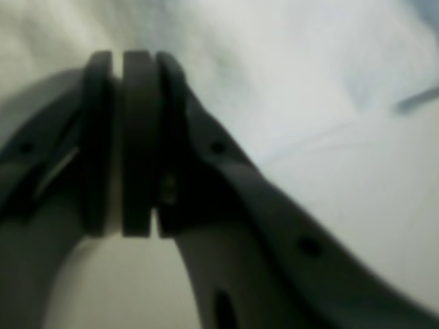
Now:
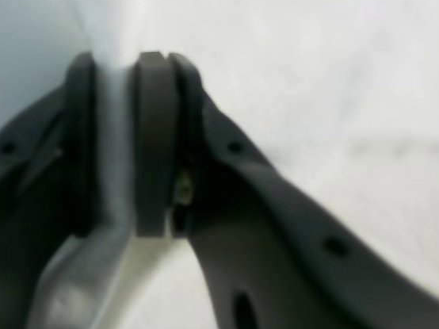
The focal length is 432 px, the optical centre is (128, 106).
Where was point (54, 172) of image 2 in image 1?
on the gripper
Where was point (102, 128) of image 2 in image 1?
moved
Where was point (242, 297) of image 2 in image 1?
on the gripper
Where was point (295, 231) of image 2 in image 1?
on the gripper
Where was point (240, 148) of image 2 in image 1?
on the gripper
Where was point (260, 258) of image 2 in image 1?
on the gripper
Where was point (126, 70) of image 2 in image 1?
moved
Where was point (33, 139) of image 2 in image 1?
on the gripper
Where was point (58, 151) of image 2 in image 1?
on the gripper
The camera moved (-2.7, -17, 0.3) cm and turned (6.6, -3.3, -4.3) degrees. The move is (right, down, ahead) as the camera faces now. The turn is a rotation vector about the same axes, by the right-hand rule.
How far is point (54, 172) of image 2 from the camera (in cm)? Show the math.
Match in image 1: it moves with the camera, so can't triangulate
Depth by eye ~ 8.6 cm
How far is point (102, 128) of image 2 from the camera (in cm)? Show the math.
Match in image 1: it moved, so can't triangulate
Depth by eye ~ 10.0 cm
